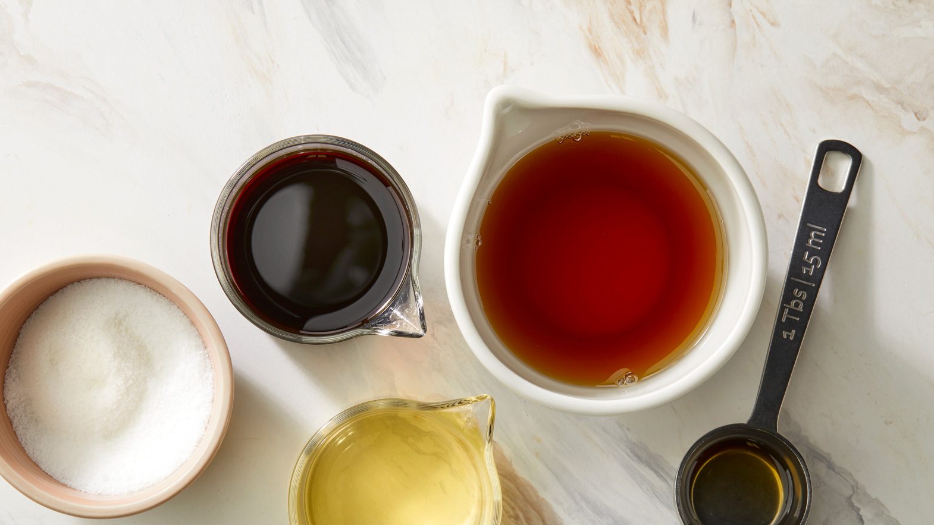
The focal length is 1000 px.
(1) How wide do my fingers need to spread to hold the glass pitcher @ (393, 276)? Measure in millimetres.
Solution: 61mm
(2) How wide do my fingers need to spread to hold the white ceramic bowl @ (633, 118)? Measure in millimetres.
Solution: 94mm
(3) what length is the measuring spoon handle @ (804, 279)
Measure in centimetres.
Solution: 9.1cm
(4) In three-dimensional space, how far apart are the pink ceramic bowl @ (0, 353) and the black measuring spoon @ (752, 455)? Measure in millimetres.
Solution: 233mm
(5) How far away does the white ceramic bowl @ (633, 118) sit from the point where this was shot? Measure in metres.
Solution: 0.270m
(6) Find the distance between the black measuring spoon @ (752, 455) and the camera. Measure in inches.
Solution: 12.5in
